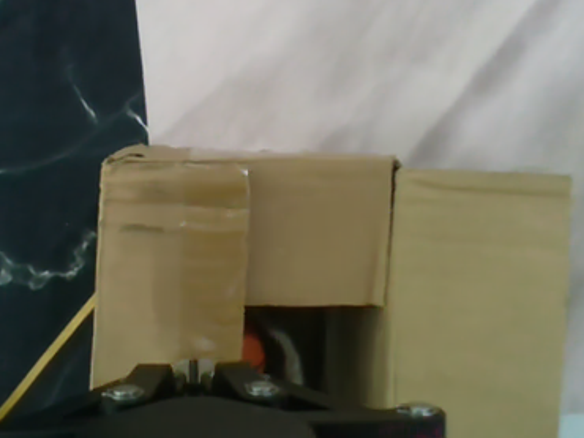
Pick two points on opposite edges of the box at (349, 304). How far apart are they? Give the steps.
Real size ≈ 15.5 cm
Edge pixels: (98, 286), (565, 321)
Apparent size = √((565 - 98)² + (321 - 286)²) = 468 px
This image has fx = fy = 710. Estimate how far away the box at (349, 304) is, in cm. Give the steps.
Distance = focal length × real size / apparent size = 710 × 15.5 / 468 = 23.5 cm
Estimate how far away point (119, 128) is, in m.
0.40
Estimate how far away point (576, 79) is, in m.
0.41
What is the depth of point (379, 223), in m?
0.26
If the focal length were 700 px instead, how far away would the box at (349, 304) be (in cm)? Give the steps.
Distance = focal length × real size / apparent size = 700 × 15.5 / 468 = 23.2 cm
